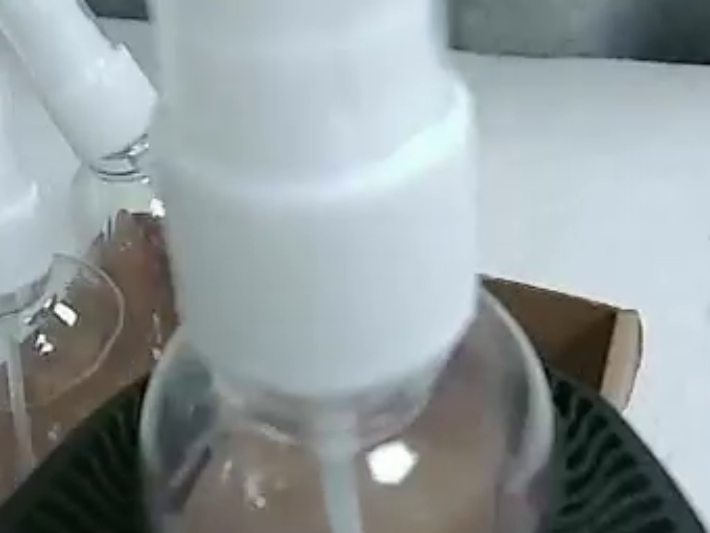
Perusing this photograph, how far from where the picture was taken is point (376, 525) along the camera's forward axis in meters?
0.10

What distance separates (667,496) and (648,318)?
0.657 ft

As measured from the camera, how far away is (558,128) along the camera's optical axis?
13.78 inches

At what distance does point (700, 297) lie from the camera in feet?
0.96

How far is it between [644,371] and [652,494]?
18.7 centimetres

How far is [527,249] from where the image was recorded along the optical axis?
12.32 inches

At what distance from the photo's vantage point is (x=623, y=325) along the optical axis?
9.17 inches

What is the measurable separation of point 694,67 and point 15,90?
27.2cm

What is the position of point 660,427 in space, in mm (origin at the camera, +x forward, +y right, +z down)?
(266, 87, 46)

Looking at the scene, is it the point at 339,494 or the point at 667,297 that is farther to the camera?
the point at 667,297

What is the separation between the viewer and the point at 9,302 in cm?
18.5

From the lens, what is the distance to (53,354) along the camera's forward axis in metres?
0.20

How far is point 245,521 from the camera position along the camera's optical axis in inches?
3.91

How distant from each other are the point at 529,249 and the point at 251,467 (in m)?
0.23

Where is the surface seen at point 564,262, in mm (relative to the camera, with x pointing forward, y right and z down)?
(308, 69, -1)

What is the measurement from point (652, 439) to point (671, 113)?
5.56 inches

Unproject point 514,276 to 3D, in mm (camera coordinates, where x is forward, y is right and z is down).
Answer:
(306, 52, 3)

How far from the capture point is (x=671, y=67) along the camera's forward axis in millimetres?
367

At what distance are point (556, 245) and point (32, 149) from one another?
0.658 ft
